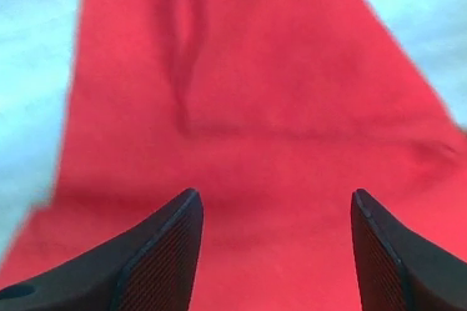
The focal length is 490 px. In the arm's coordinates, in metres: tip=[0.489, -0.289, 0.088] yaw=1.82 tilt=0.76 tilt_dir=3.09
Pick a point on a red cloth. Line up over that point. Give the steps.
Red cloth: at (239, 76)
Going straight down, the gripper lands at: (241, 163)
Offset right in the picture ≈ -0.001 m
Offset up in the picture ≈ 0.036 m
Picture right, in the arm's axes = (cos(yaw), sin(yaw)) = (cos(1.82), sin(1.82)) = (-0.247, 0.969)
Picture up, in the arm's axes = (-sin(yaw), cos(yaw)) = (-0.969, -0.247)
Move = offset right * picture right + offset up * picture up = -0.001 * (-0.247, 0.969) + 0.036 * (-0.969, -0.247) = (-0.035, -0.010) m
Target = tip + move = (0.489, -0.289) + (-0.035, -0.010) = (0.454, -0.299) m
Distance to move = sqrt((-0.035)^2 + (-0.010)^2) = 0.036 m
Lined up to begin with (within 0.02 m)? 0.036 >= 0.02, so no
